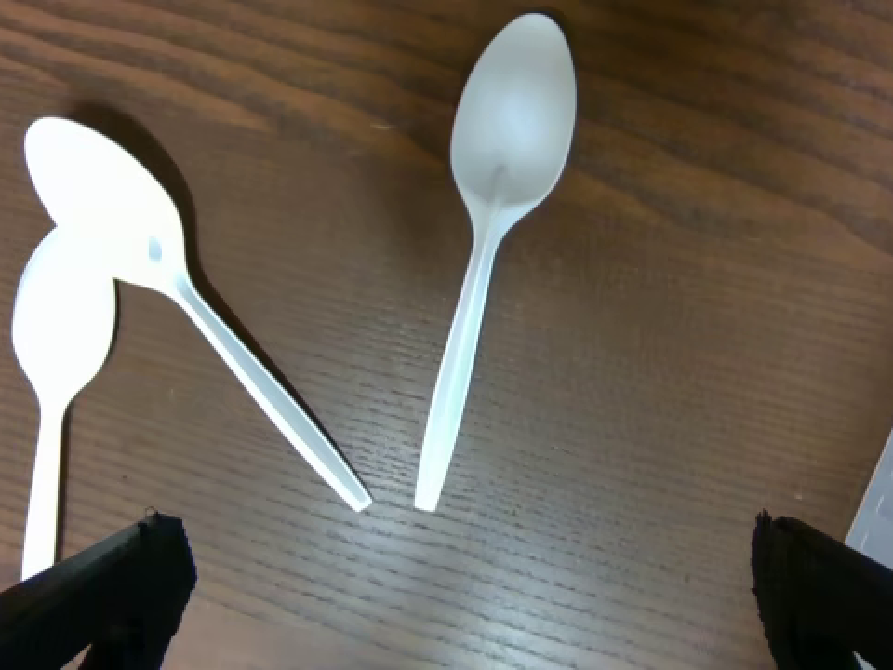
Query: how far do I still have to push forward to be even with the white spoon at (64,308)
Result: about 5.0 in
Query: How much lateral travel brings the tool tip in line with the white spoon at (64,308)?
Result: left 5.7 in
